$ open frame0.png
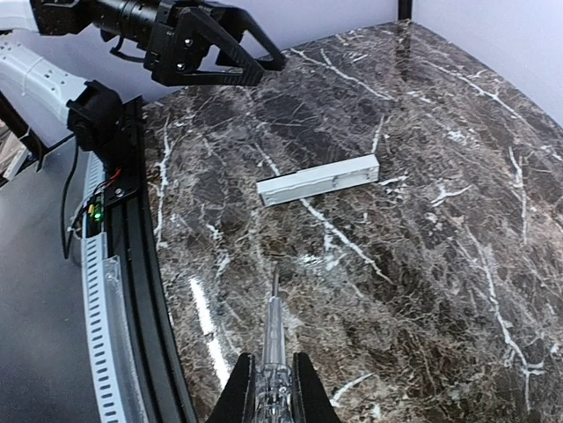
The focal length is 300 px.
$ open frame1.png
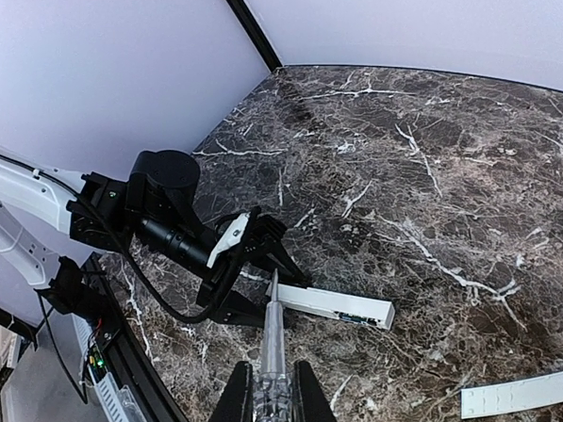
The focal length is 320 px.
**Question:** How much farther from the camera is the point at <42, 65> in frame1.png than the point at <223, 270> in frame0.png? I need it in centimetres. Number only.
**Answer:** 16.4

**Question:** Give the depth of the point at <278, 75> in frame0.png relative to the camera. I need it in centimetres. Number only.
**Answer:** 54.6

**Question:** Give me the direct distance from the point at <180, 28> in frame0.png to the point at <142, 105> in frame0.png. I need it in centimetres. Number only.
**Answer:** 46.6

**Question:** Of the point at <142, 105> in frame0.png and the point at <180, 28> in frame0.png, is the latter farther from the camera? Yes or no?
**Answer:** no

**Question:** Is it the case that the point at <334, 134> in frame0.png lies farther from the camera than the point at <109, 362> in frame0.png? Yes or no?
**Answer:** yes

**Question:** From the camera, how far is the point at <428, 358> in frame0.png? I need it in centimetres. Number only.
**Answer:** 24.6

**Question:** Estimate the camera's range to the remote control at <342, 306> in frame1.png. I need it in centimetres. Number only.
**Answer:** 32.6

